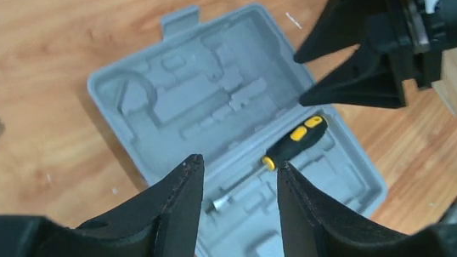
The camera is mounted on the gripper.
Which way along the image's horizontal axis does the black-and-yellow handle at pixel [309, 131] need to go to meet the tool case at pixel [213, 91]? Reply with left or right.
left
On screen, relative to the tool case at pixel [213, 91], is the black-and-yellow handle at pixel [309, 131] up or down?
down
